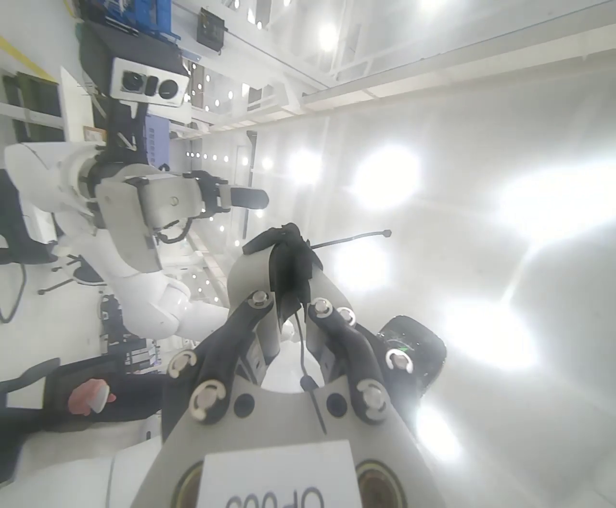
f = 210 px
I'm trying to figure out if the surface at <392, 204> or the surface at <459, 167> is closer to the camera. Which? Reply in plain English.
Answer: The surface at <459, 167> is nearer.
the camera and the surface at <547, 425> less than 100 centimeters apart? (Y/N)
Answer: N
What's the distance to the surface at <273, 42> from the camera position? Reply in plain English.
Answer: I'd estimate 468 centimeters.
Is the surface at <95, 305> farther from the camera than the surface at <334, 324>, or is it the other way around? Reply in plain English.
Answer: The more distant is the surface at <95, 305>.
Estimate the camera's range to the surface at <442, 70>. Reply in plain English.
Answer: Its depth is about 359 centimeters.
